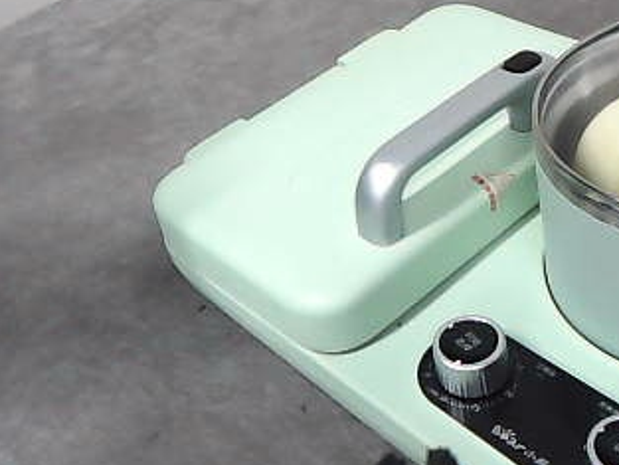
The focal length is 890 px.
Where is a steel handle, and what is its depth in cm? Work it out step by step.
Pixel: (507, 84)
Endpoints: (357, 221), (550, 57)
Span in the image = √((550 - 357)² + (221 - 57)²) = 253 px
Actual span ≈ 13.3 cm
Depth = focal length × actual span / span in the image = 890 × 13.3 / 253 = 46.8 cm
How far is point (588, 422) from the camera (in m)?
0.375
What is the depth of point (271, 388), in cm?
48.7
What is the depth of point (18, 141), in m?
0.710
